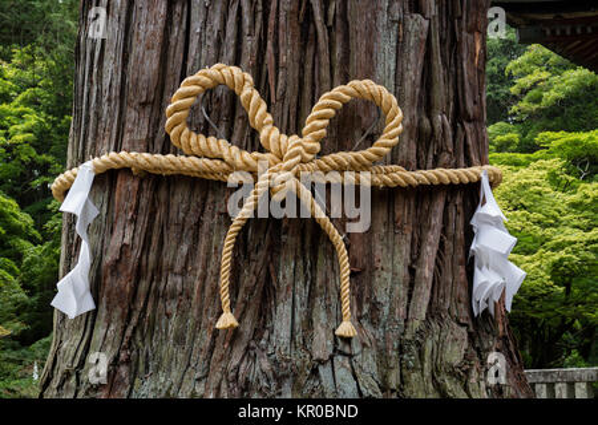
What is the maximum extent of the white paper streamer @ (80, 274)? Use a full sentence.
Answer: The real-world length of the white paper streamer @ (80, 274) comes to approximately 0.56 m.
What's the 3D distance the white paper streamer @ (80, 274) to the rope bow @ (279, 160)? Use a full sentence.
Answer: A straight line from the white paper streamer @ (80, 274) to the rope bow @ (279, 160) would be 0.82 m long.
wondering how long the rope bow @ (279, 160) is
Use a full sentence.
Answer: From one end to the other, the rope bow @ (279, 160) is roughly 1.54 m.
